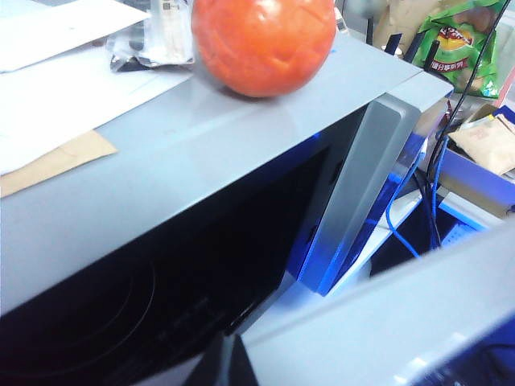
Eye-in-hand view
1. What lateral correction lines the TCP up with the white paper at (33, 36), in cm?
12.4 left
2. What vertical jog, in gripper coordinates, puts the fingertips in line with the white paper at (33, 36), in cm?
5.7 up
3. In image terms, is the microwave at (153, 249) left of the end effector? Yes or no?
Yes
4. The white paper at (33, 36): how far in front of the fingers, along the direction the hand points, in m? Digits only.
0.159
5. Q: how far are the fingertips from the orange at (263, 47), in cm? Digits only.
13.1
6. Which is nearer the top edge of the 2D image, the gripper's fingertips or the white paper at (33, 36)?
The white paper at (33, 36)
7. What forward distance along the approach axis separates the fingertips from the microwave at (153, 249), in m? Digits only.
0.050
